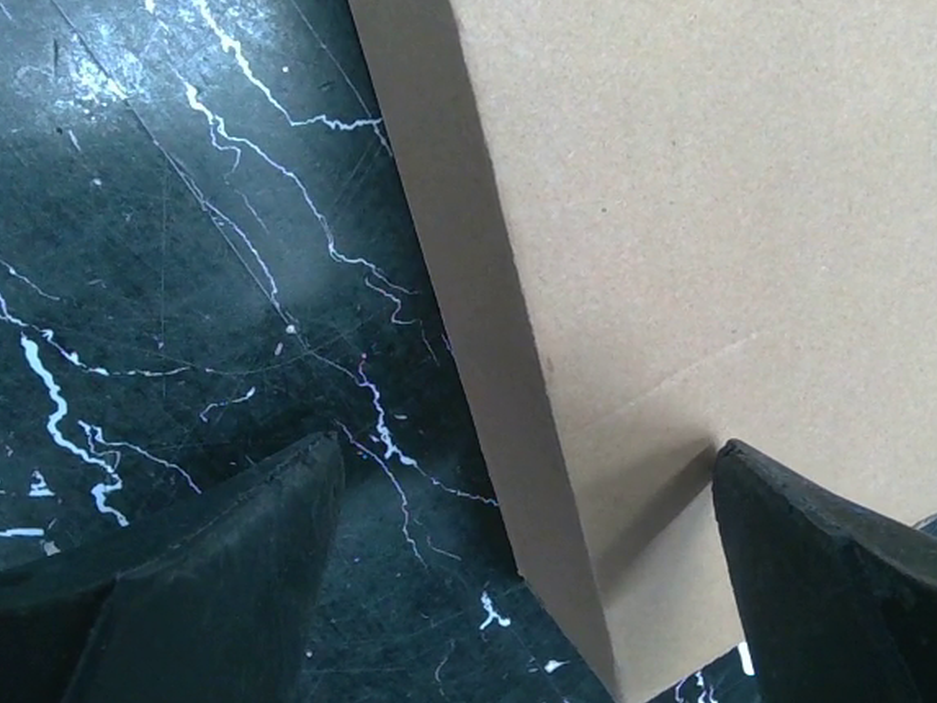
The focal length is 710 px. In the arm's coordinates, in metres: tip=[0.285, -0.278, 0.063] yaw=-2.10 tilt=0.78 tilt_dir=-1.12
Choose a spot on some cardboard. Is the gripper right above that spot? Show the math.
Cardboard: at (759, 172)
Going straight down, the gripper lands at: (525, 450)
Offset right in the image: about 0.040 m
Offset up in the image: about 0.057 m
Image right, in the arm's axes = (cos(yaw), sin(yaw)) = (cos(-2.10), sin(-2.10)) = (-0.505, -0.863)
Image up, in the arm's axes = (-sin(yaw), cos(yaw)) = (0.863, -0.505)
Move = offset right * image right + offset up * image up = 0.040 * (-0.505, -0.863) + 0.057 * (0.863, -0.505) = (0.029, -0.063) m
Target = tip + move = (0.285, -0.278) + (0.029, -0.063) = (0.314, -0.341) m
Distance to move = sqrt(0.029^2 + (-0.063)^2) = 0.069 m
Lined up (within 0.02 m)? 0.069 >= 0.02, so no
